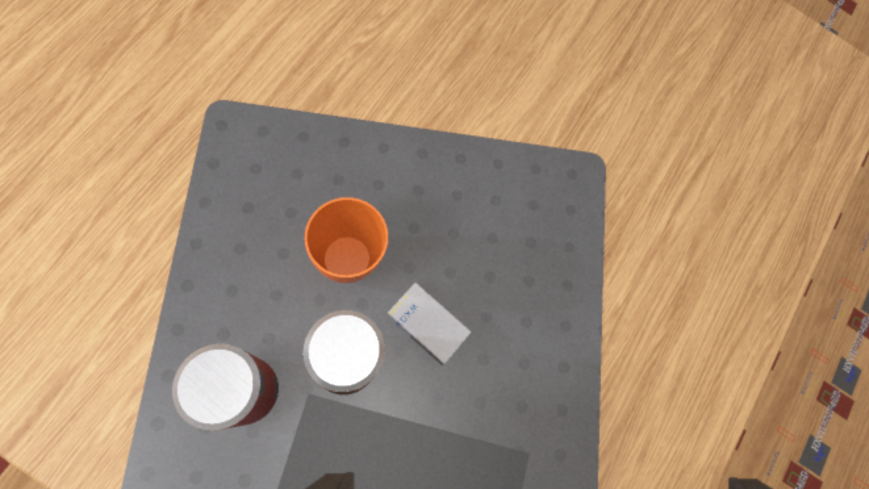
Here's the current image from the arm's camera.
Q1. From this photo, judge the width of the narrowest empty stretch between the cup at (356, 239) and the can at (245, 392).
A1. Approximately 76 mm

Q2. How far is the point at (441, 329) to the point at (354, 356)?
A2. Approximately 137 mm

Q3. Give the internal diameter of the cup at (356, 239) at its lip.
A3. Approximately 59 mm

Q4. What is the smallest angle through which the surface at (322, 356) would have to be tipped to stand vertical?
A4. Approximately 90°

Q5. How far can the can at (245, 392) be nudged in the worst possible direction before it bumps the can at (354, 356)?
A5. Approximately 29 mm

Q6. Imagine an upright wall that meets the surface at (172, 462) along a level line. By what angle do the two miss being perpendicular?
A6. Approximately 0°

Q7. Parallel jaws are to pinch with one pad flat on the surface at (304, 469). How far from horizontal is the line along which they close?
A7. Approximately 90°

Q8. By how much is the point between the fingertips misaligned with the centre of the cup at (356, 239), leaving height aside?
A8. Approximately 150 mm

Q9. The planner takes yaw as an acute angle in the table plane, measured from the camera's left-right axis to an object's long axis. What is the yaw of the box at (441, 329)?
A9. Approximately 41°

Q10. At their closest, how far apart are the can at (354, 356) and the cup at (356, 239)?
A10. Approximately 30 mm

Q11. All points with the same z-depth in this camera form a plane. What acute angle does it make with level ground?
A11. Approximately 14°

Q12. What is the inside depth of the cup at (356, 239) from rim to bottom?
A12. Approximately 83 mm

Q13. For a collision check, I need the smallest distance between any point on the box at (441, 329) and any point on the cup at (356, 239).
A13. Approximately 34 mm

